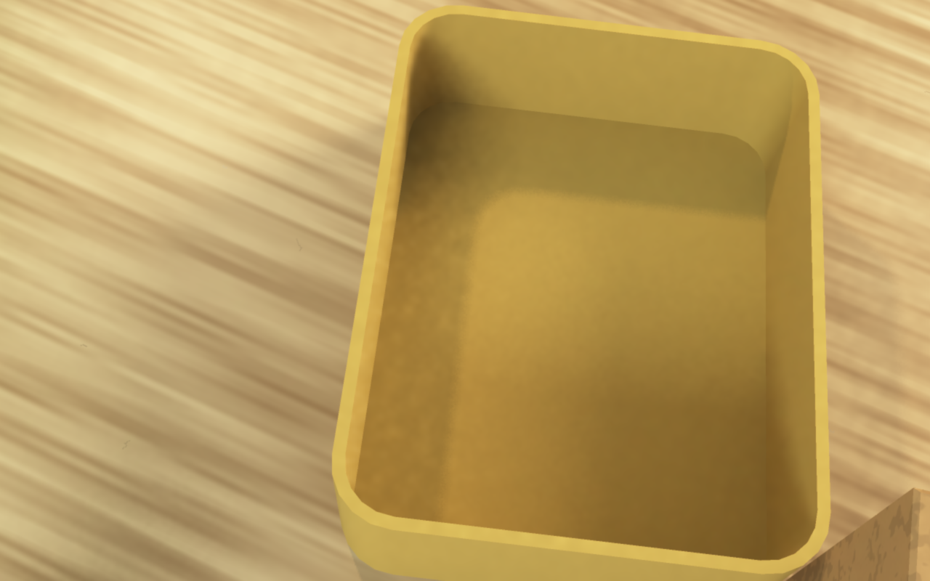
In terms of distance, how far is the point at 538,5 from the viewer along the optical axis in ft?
1.000

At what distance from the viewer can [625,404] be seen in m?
0.255

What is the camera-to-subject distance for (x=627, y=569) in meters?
0.214

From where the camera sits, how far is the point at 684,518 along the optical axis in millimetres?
245

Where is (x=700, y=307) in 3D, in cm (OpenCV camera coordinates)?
(5.3, 0.4, 26.6)

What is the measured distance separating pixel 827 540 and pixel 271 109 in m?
0.161

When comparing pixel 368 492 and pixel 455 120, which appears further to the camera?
pixel 455 120

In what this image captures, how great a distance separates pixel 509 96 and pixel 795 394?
9.9cm

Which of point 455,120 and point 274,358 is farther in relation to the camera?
point 455,120

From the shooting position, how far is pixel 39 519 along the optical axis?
242 mm

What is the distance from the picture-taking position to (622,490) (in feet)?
0.810

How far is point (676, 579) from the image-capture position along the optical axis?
218 millimetres

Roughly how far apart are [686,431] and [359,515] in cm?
8.0

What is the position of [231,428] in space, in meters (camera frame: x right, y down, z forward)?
(-0.050, 0.029, 0.252)

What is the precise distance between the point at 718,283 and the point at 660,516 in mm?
57

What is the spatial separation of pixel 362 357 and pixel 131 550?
0.064 metres

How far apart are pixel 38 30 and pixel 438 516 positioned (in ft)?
0.519

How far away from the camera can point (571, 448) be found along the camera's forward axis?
0.821 ft

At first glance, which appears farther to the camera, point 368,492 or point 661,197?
point 661,197

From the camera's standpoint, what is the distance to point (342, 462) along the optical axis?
0.212 metres

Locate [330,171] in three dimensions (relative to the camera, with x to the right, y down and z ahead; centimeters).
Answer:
(-3.2, -2.8, 28.0)
